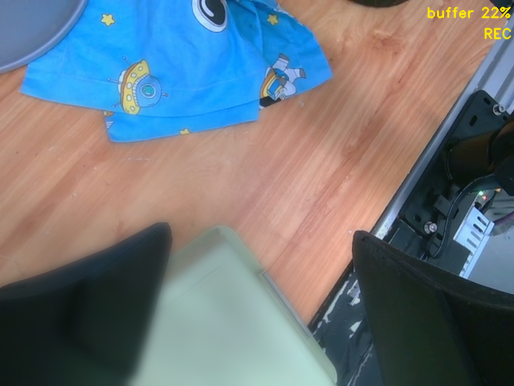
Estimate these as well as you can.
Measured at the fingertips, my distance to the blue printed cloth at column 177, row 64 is 8.3 inches.
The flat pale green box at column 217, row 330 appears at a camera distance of 8.6 inches.
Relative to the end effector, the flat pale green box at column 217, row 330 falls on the left.
